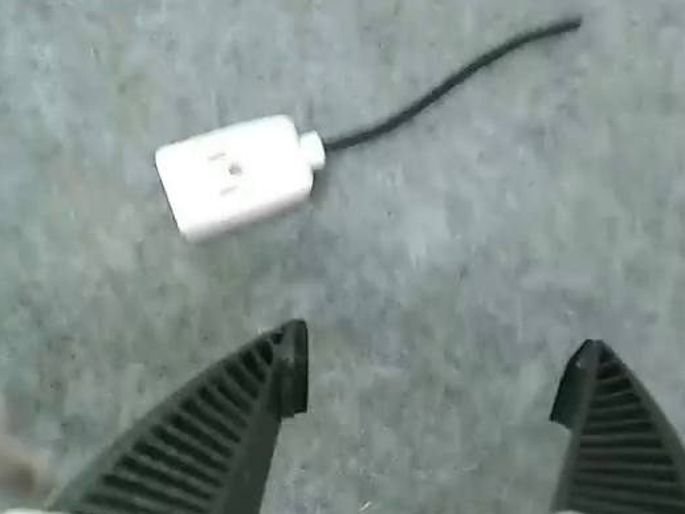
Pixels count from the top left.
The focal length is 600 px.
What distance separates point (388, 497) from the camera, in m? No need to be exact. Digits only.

0.21

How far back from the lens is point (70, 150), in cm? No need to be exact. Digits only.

22

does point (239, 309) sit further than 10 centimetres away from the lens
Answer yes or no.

Yes.

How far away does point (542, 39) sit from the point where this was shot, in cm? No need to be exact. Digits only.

25

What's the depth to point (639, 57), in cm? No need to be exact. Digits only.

26

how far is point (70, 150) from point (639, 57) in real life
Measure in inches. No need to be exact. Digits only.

9

